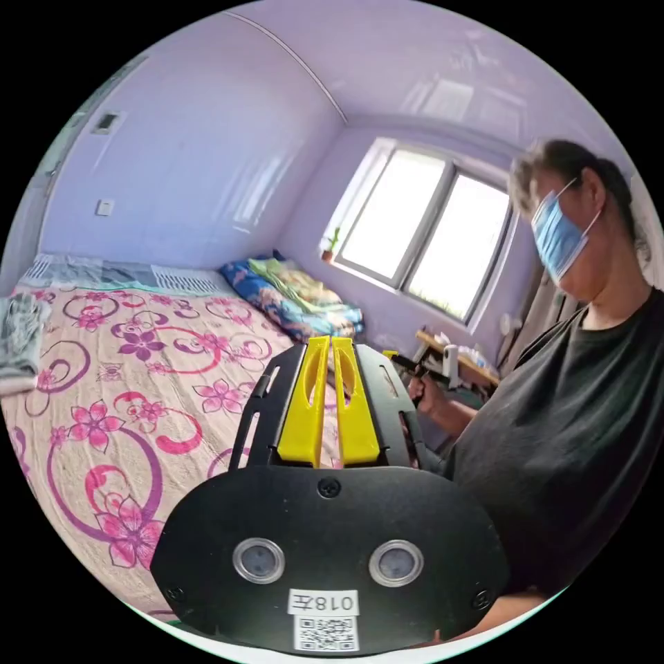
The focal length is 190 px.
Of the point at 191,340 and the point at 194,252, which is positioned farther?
the point at 194,252

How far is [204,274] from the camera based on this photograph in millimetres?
1369

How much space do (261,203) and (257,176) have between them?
0.918ft

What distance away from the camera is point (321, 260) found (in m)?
1.806

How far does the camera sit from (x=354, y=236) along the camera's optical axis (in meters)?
1.730

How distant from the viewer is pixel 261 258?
179.4cm

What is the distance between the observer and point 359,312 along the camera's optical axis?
5.082 feet

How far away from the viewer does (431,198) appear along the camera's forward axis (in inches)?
55.28

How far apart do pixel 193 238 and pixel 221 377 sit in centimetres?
143.1

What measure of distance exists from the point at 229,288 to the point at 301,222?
3.561ft

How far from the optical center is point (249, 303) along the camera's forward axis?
4.061ft

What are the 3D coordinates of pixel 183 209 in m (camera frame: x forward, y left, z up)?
(1.021, 1.159, 0.992)

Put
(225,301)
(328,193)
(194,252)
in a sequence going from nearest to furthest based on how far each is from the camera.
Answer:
(225,301) → (194,252) → (328,193)

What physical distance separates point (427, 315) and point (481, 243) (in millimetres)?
897

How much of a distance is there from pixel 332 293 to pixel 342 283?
10.76 inches

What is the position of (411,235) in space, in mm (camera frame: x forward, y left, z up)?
(1536, -694, 925)

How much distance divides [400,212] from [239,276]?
1534 millimetres

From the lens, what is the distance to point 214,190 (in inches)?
44.45

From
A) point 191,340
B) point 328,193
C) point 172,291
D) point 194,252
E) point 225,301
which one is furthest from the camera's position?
point 328,193

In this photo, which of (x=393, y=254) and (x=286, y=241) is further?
(x=286, y=241)

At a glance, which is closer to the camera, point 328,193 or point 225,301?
point 225,301

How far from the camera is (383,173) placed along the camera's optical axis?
152.0 centimetres

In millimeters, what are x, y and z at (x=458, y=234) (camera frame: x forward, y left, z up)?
(1422, -1135, 946)
